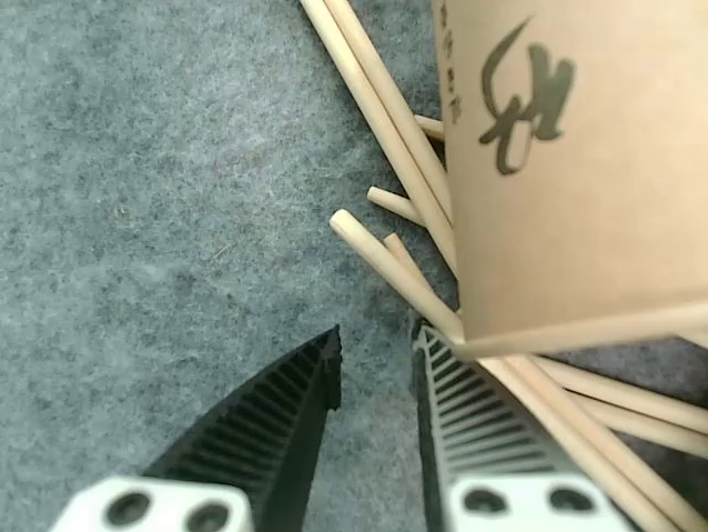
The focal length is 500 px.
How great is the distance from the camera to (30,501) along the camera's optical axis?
0.481 feet

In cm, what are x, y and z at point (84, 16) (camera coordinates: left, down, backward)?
(8.3, -7.7, -15.5)

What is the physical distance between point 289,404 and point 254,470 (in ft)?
0.059

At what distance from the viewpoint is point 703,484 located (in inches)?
4.63

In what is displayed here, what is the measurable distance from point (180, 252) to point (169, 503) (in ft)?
0.288

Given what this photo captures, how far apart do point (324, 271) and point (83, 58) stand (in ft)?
0.331

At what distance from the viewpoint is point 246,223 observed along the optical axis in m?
0.142

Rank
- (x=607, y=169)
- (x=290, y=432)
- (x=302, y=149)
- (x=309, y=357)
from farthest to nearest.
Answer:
(x=302, y=149) → (x=309, y=357) → (x=290, y=432) → (x=607, y=169)

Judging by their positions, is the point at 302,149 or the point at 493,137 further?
the point at 302,149

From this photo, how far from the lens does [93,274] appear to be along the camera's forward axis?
148 mm

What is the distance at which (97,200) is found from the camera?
150 mm

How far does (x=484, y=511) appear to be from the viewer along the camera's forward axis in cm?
6.8

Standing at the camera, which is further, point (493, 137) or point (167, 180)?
point (167, 180)

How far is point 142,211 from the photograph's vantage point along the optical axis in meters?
0.147

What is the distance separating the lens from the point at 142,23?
15.1 cm

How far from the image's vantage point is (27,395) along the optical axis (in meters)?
0.149

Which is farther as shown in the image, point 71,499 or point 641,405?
point 71,499

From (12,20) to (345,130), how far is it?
117mm

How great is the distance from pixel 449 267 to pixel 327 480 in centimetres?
6.5

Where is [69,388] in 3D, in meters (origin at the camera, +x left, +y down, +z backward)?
(0.083, 0.036, -0.147)

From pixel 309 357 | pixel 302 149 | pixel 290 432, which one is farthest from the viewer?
pixel 302 149

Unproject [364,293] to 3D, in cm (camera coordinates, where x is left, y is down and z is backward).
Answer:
(-0.3, 0.7, -13.5)

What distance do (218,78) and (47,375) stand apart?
0.331 ft
